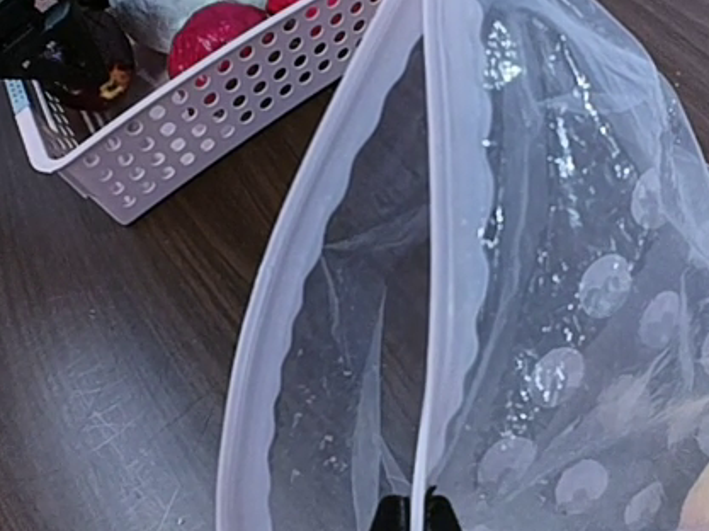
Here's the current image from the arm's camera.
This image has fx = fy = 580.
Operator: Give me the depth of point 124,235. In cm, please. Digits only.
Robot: 34.9
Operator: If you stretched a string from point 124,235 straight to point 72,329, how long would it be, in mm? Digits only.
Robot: 68
